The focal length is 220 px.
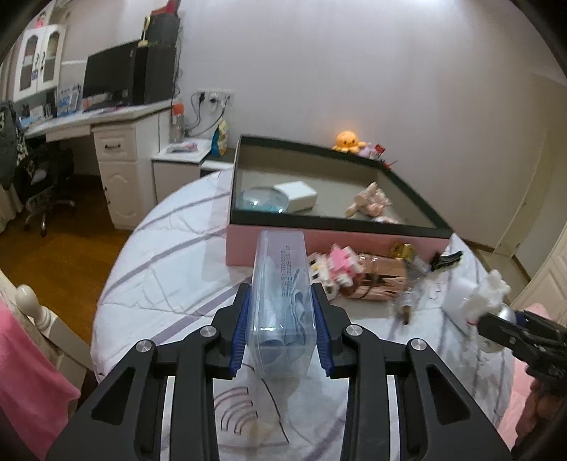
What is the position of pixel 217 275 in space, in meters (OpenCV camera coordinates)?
(-0.052, 0.036, 0.179)

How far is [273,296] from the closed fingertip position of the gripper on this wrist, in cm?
3.1

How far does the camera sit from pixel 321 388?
0.12 metres

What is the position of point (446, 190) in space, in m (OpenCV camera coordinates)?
(1.488, -0.375, 1.488)

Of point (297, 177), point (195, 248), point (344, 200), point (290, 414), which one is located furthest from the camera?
point (297, 177)

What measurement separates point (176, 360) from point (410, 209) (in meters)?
0.36

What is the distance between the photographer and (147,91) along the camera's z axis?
82.8 centimetres

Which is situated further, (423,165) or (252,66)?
(423,165)

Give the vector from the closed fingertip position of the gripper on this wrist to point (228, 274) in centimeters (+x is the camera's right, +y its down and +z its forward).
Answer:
(-4.2, 0.1, 5.2)

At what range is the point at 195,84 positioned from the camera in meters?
1.09

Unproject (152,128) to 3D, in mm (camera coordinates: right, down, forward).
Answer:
(-674, -562, 935)

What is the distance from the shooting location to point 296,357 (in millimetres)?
95

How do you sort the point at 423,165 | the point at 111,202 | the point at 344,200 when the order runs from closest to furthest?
the point at 344,200, the point at 111,202, the point at 423,165

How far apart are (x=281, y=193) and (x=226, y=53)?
4.297 feet

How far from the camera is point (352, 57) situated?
3.190 ft

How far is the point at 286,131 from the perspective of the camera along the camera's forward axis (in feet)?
4.27

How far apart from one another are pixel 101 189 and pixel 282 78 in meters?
1.69

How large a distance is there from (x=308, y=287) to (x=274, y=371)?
2.20 inches

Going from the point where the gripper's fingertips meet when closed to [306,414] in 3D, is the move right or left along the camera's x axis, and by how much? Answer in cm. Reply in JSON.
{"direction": "right", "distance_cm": 1.8}

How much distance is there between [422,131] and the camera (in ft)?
4.00

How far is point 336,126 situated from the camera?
126.9 cm

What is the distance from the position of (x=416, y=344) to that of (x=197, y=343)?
82mm

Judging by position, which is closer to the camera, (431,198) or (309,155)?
(309,155)

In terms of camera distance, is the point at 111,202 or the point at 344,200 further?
the point at 111,202

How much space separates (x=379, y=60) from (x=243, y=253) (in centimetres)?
152.1

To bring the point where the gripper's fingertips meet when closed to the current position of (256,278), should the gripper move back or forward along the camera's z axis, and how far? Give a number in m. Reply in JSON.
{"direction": "back", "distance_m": 0.019}

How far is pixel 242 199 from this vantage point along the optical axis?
0.23 m
